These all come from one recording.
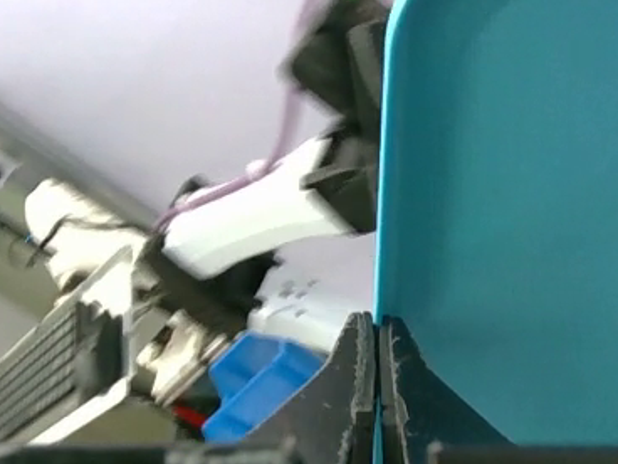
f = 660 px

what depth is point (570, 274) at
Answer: approx. 141 millimetres
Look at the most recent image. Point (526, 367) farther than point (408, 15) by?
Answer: approx. 31 millimetres
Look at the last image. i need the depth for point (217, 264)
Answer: approx. 573 millimetres
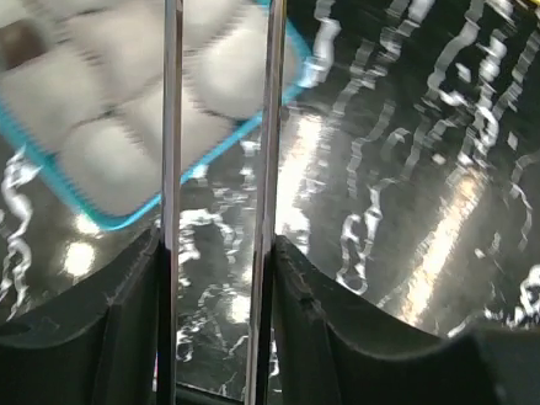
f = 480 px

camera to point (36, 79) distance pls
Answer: approx. 311 millimetres
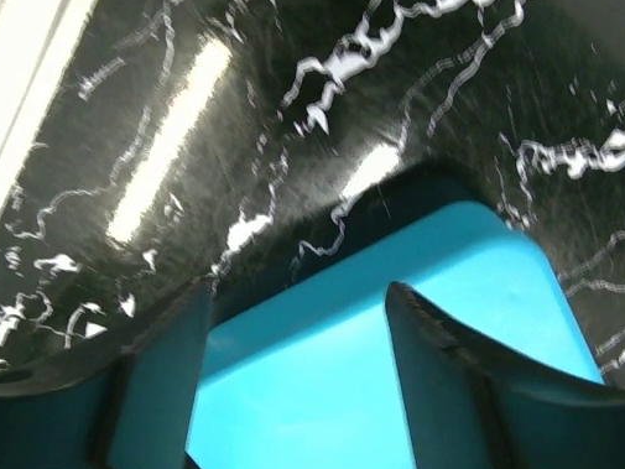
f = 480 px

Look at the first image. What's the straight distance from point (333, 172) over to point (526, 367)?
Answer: approx. 287 millimetres
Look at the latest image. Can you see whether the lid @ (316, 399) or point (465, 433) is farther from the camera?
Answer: the lid @ (316, 399)
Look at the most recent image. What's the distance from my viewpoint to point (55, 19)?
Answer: approx. 207 millimetres
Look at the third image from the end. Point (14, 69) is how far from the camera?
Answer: approx. 705 millimetres
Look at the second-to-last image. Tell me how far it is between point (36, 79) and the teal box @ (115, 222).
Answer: approx. 112 millimetres
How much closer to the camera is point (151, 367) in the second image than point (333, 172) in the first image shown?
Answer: 311 millimetres
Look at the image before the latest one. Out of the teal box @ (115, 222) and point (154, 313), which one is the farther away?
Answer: the teal box @ (115, 222)
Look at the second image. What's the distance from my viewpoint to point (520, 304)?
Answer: approx. 436 millimetres
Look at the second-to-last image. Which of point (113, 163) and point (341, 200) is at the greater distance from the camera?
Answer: point (341, 200)
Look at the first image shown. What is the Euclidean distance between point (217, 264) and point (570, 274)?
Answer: approx. 453 millimetres
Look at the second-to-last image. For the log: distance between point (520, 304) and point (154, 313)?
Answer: approx. 406 millimetres
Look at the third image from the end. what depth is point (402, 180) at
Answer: approx. 137 millimetres
